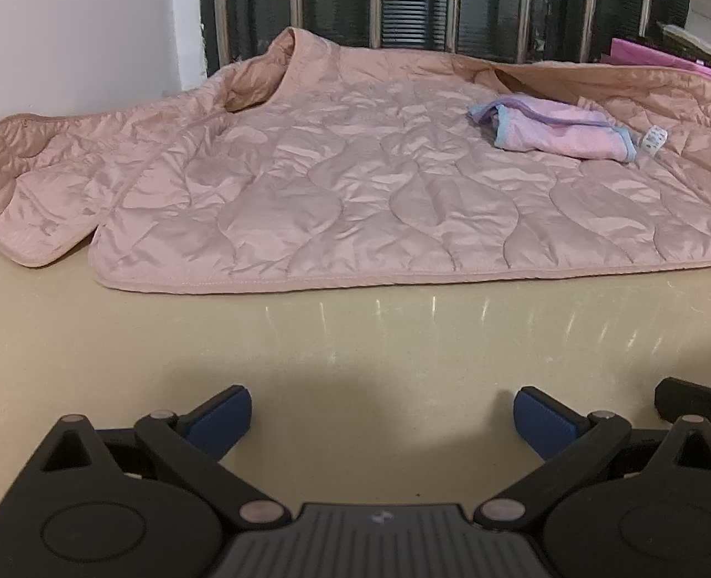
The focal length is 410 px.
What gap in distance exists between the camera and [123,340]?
19.4 centimetres

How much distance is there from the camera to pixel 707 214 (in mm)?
263

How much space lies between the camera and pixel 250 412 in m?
0.146

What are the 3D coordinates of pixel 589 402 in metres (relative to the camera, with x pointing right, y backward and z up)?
(0.100, -0.153, -0.049)

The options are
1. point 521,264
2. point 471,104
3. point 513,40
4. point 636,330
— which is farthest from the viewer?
point 513,40

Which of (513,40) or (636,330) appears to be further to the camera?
(513,40)

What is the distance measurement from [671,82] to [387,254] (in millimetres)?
524

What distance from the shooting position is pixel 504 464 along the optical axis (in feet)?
0.447

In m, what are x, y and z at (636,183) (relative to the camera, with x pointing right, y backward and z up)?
(0.257, -0.310, 0.099)

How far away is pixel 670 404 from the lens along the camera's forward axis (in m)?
0.132

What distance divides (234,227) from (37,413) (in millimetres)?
162

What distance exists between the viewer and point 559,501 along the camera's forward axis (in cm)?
5.9

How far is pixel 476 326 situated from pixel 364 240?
8.4 centimetres

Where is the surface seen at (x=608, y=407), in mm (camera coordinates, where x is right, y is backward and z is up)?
(108, -150, -51)

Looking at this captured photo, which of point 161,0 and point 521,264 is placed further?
point 161,0

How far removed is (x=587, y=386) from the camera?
0.160m

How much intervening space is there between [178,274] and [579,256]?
0.237 meters

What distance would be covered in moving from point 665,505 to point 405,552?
4.4 cm

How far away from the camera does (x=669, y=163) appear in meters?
0.338

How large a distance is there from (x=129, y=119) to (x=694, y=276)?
0.640 meters

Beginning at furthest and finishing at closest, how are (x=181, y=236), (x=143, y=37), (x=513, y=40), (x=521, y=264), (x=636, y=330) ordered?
(x=513, y=40) → (x=143, y=37) → (x=181, y=236) → (x=521, y=264) → (x=636, y=330)

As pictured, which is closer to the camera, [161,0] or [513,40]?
[161,0]

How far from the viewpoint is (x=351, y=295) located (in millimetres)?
214
